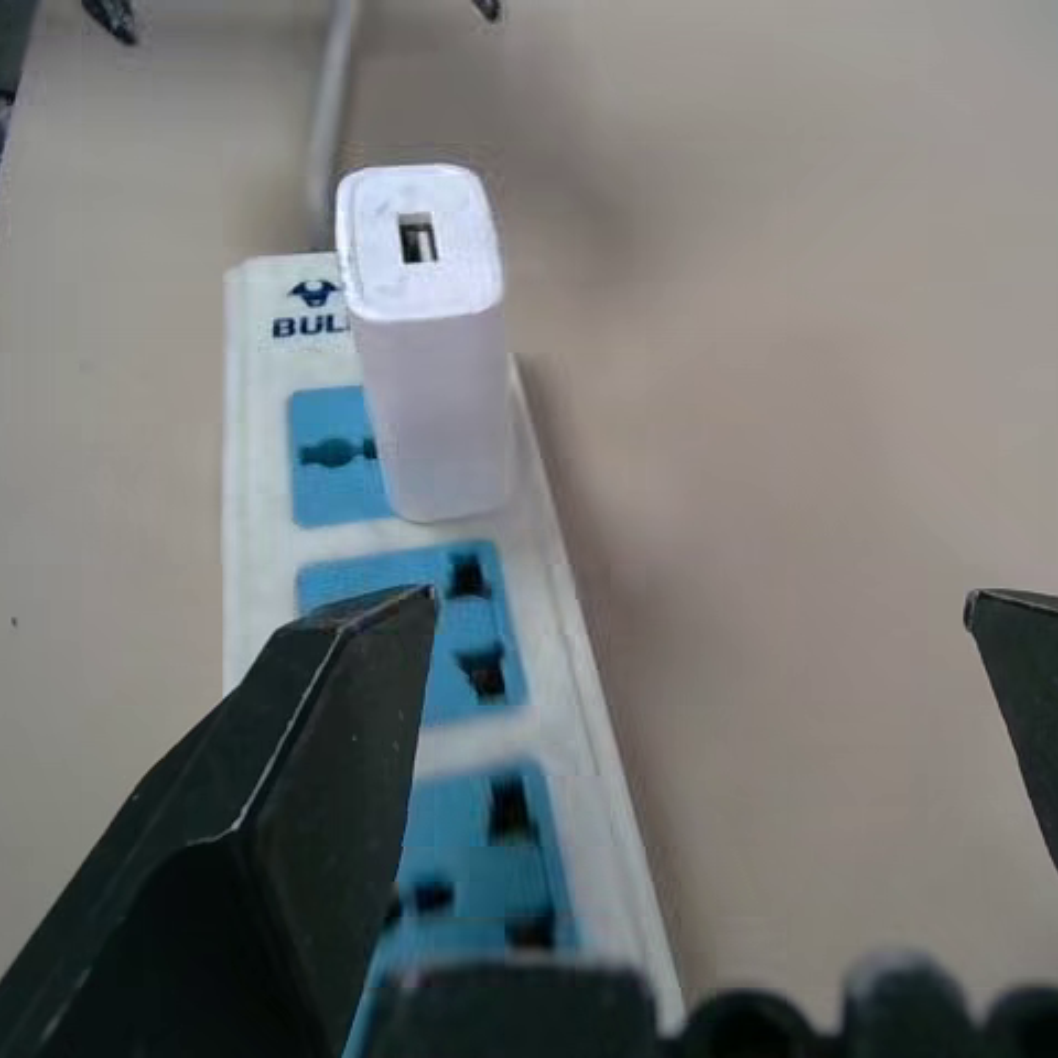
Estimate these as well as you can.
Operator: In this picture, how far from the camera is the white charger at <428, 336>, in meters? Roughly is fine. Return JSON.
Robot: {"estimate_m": 0.14}
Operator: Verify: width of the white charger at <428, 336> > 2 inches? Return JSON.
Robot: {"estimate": false}
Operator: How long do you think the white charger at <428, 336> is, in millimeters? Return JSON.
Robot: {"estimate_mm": 65}
